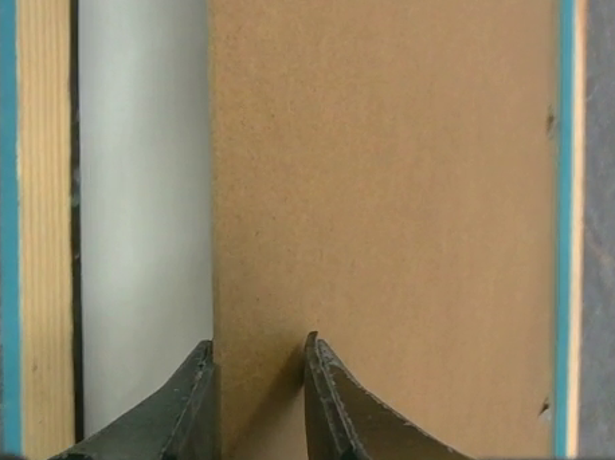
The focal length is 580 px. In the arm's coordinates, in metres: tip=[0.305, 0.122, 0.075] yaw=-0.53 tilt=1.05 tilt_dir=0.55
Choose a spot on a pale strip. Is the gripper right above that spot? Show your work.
Pale strip: pixel (140, 191)
Going straight down, the gripper lands at: (261, 351)
Error right in the image ≈ -0.004 m
Error up in the image ≈ 0.048 m
Image right, in the arm's axes = (cos(yaw), sin(yaw)) = (cos(-0.53), sin(-0.53)) = (0.863, -0.506)
Image up, in the arm's axes = (-sin(yaw), cos(yaw)) = (0.506, 0.863)
Move = error right × image right + error up × image up = -0.004 × (0.863, -0.506) + 0.048 × (0.506, 0.863) = (0.021, 0.043) m
New position = tip + move = (0.305, 0.122) + (0.021, 0.043) = (0.326, 0.165) m
Distance to move = √(0.021² + 0.043²) = 0.048 m
Lined up (within 0.02 m)? 0.048 ≥ 0.02, so no
